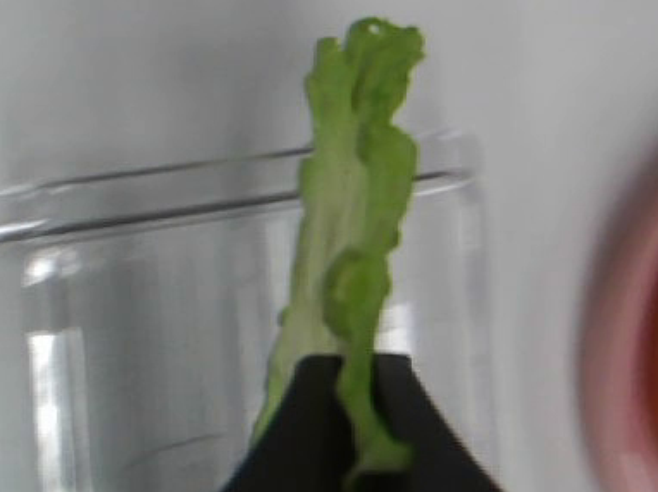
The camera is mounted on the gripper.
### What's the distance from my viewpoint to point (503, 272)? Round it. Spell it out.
twenty-nine centimetres

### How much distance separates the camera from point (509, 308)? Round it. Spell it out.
twenty-nine centimetres

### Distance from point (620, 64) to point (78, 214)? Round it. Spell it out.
nineteen centimetres

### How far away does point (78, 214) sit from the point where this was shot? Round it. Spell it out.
twenty-six centimetres

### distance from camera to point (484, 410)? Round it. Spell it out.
thirty centimetres

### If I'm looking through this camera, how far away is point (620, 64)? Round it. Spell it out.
twenty-nine centimetres

